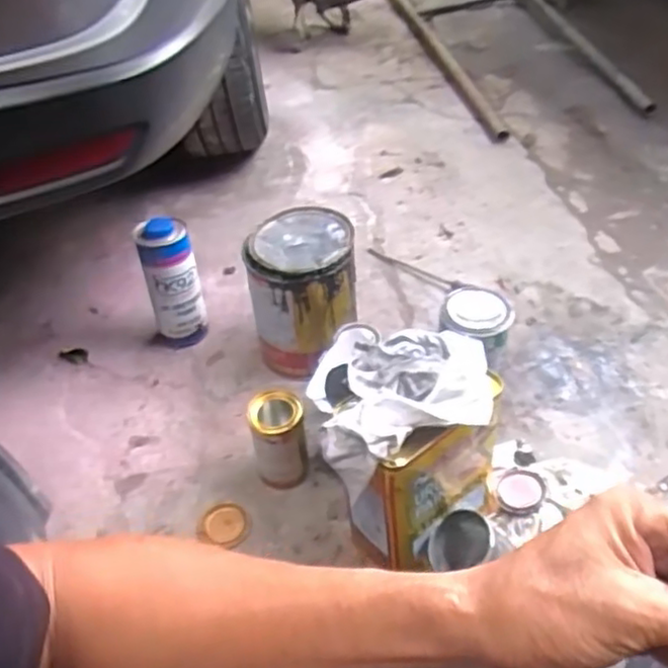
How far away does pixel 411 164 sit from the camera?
148.9 cm

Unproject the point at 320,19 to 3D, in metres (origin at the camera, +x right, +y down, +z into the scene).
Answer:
(-0.039, -0.907, 1.990)

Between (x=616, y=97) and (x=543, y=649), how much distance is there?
1587 mm

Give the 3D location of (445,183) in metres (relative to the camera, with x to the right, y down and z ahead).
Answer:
(0.232, -0.311, 1.429)

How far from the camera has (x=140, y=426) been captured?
1.049m

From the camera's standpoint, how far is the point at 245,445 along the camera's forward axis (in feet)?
3.350

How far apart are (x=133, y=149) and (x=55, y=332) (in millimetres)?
475

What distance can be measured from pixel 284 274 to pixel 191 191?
63.2cm

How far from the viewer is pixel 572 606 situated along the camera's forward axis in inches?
11.25

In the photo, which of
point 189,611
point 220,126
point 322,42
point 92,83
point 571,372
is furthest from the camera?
point 322,42

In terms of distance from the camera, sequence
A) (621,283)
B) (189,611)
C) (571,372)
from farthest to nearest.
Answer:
(621,283) > (571,372) > (189,611)

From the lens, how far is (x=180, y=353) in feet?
3.747

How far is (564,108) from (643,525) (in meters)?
1.537

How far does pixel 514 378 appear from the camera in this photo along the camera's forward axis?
105.5 cm

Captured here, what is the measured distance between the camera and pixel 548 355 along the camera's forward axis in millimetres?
1075

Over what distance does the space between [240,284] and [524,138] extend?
29.37 inches

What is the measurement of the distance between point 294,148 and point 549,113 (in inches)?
24.22

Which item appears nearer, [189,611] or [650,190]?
[189,611]

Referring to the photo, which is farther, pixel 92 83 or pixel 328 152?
pixel 328 152

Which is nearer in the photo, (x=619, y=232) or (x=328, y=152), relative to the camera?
(x=619, y=232)

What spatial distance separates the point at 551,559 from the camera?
29.9 cm

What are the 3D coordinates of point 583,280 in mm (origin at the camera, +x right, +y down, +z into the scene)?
(437, -93, 1208)

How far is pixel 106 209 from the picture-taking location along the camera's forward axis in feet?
4.696
